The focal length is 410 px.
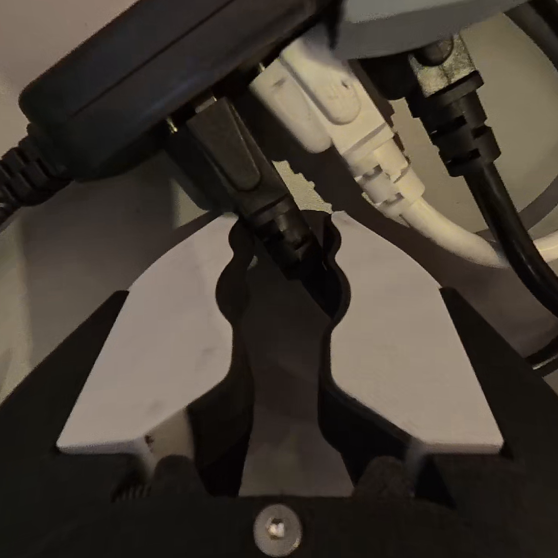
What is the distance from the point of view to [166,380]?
2.97 inches

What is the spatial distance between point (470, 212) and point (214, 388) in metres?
0.128

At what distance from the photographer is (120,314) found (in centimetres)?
8.9

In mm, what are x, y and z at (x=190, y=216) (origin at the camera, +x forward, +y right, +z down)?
(144, -31, -22)

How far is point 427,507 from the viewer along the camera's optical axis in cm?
5.4

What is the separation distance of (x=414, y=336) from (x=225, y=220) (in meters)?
0.062

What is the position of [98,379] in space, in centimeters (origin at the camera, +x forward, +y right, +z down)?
(7.6, -3.2, 1.7)

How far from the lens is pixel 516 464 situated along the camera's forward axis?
0.062 meters

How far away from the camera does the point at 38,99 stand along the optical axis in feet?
0.312

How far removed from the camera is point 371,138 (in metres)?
0.105

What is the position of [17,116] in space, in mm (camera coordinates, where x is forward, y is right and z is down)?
(128, -83, -52)

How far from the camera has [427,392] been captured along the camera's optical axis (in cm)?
7.2

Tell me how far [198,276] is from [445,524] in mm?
68

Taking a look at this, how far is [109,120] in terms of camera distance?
0.096m

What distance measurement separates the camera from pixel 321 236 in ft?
0.493
